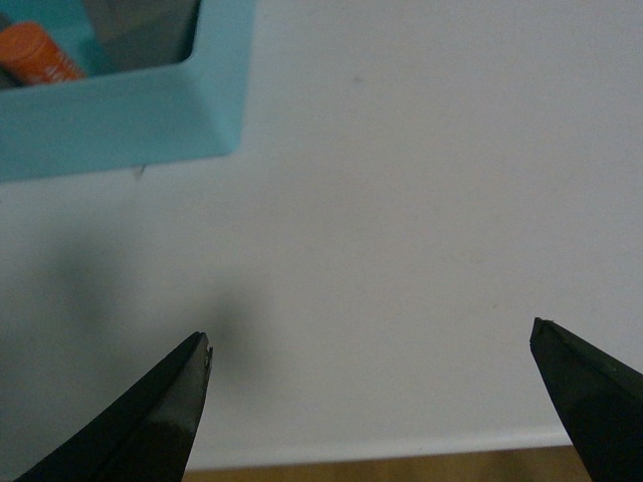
The forward offset of the orange cylinder located at (32, 57) from the gripper's fingertips along the tool axis is 281 mm.
The horizontal offset in the image from the tool tip to the orange cylinder located at (32, 57) is 245 mm to the left.
Seen from the wrist camera, the orange cylinder located at (32, 57) sits off the gripper axis vertically, at 41 mm up.
